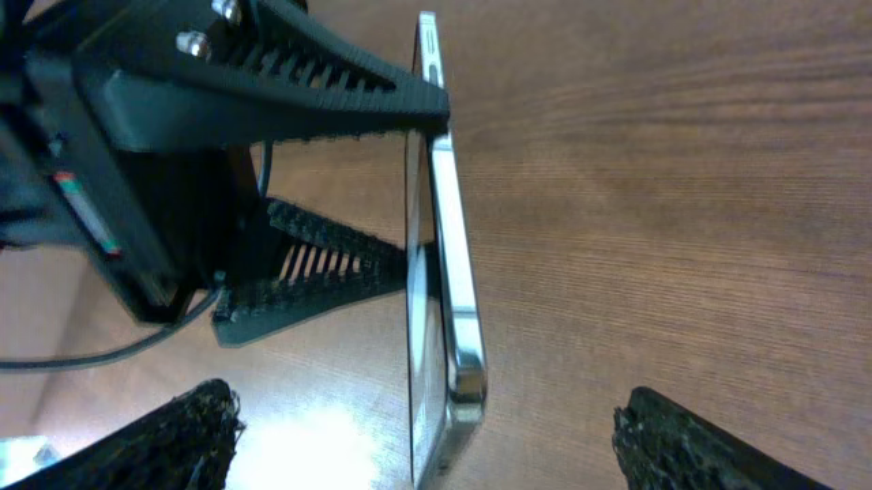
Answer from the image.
### From where the fingers are now, what move reaches the phone at 446,340? Give all three directions. In inches, please. Use signs: + is right and up and forward.
(+0.1, +0.8, -0.1)

